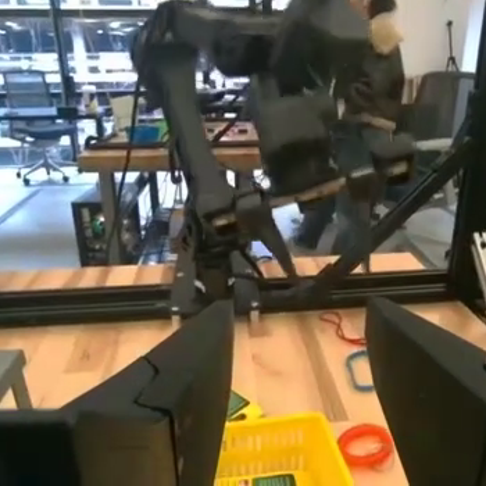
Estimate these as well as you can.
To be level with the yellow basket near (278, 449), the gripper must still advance 19.3 cm.
